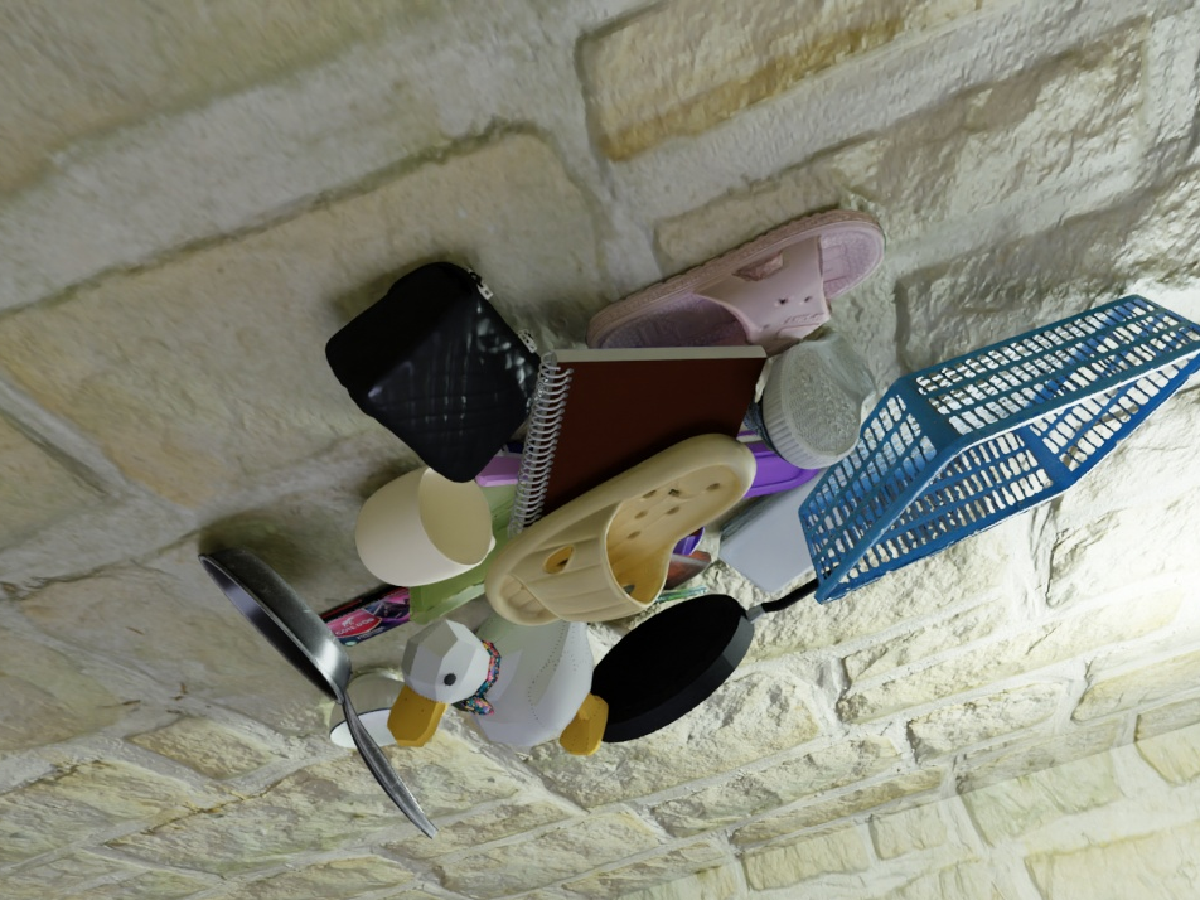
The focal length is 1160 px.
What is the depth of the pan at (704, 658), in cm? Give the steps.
Opposite edges: (601, 739), (816, 579)
True size: about 29.8 cm
Apparent size = sqrt((816 - 601)^2 + (739 - 579)^2) = 268 px
Distance from the camera = focal length * true size / apparent size = 1160 * 29.8 / 268 = 129.0 cm
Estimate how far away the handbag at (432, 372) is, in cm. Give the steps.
Opposite edges: (378, 300), (504, 445)
True size: about 14.2 cm
Apparent size = sqrt((504 - 378)^2 + (445 - 300)^2) = 192 px
Distance from the camera = focal length * true size / apparent size = 1160 * 14.2 / 192 = 85.8 cm
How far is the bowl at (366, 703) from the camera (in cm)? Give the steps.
Opposite edges: (381, 667), (381, 747)
True size: about 9.6 cm
Apparent size = 747 - 667 = 80 px
Distance from the camera = focal length * true size / apparent size = 1160 * 9.6 / 80 = 139.2 cm
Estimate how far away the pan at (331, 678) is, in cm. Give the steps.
Opposite edges: (209, 552), (436, 830)
True size: about 33.5 cm
Apparent size = sqrt((436 - 209)^2 + (830 - 552)^2) = 359 px
Distance from the camera = focal length * true size / apparent size = 1160 * 33.5 / 359 = 108.2 cm
